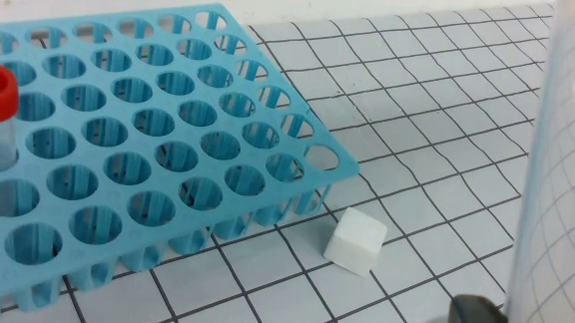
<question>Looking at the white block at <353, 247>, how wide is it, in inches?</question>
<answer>1.4 in</answer>
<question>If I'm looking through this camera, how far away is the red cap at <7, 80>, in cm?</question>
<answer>31.1 cm</answer>
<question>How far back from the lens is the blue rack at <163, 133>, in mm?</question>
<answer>423 mm</answer>
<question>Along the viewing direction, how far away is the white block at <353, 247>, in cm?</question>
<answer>42.8 cm</answer>
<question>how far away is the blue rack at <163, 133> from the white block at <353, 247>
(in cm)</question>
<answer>15.5 cm</answer>
